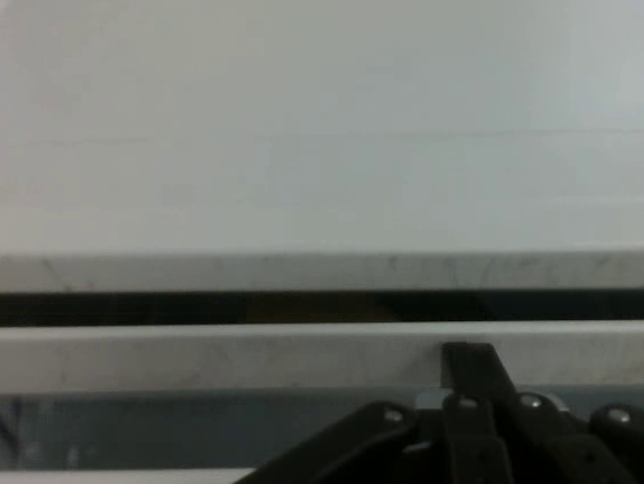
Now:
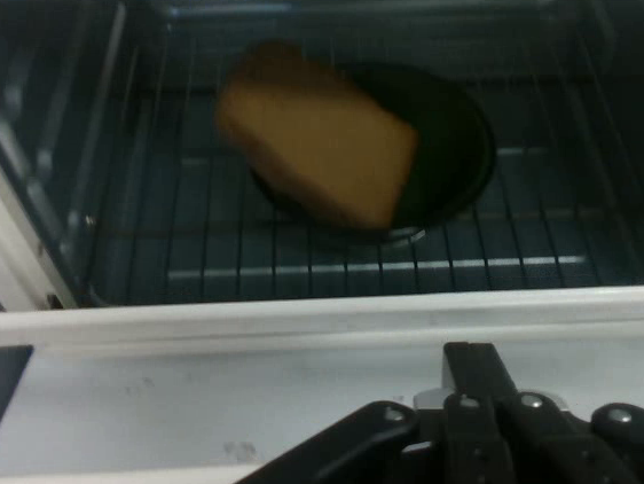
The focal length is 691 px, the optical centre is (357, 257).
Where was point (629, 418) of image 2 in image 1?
on the gripper
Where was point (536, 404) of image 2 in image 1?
on the gripper
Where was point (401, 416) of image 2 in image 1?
on the gripper
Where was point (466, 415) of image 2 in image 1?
on the gripper
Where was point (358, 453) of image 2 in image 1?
on the gripper
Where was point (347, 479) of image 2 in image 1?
on the gripper
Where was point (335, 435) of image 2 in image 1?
on the gripper
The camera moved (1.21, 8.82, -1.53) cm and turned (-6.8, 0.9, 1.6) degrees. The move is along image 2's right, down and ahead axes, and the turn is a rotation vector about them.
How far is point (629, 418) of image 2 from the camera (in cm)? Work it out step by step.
Same point in image 1: it moves with the camera, so can't triangulate
Estimated depth ~ 13.5 cm
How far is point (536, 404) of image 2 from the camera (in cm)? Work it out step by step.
Same point in image 1: it moves with the camera, so can't triangulate
Estimated depth ~ 13.8 cm
